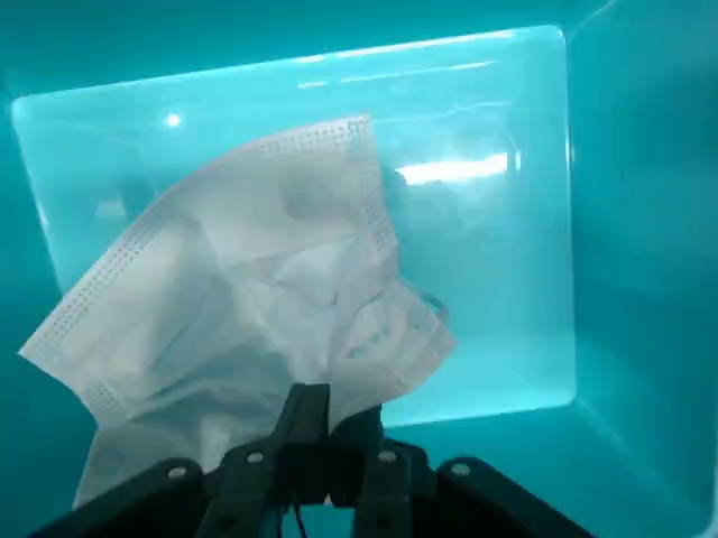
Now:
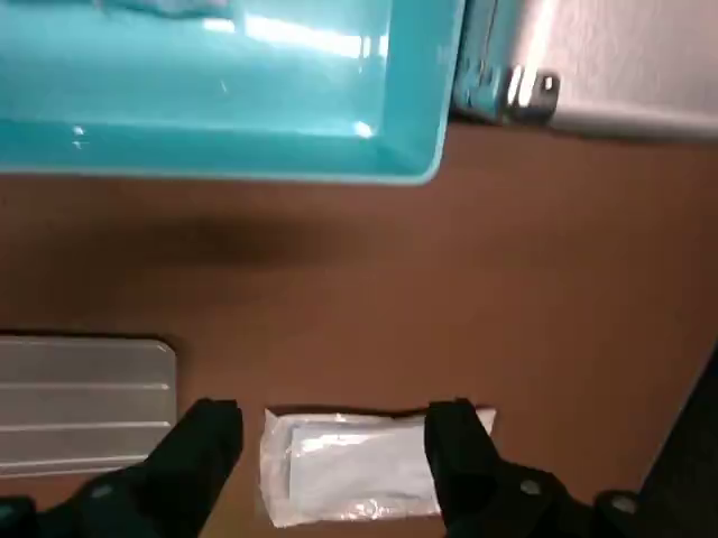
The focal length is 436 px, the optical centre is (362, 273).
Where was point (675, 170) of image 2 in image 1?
out of view
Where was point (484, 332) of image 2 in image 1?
out of view
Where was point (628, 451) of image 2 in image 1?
out of view
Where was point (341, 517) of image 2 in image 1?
out of view
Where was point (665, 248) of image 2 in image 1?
out of view
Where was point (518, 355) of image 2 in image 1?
out of view
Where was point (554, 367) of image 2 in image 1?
out of view
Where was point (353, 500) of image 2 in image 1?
out of view
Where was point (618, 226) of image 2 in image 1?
out of view
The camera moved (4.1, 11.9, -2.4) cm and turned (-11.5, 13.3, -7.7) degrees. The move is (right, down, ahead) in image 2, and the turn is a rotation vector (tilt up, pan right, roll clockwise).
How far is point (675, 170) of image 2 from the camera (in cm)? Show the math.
In image 1: out of view, so can't triangulate
Estimated depth ≈ 38.8 cm
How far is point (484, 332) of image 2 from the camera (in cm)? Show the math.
In image 1: out of view, so can't triangulate
Estimated depth ≈ 42.3 cm
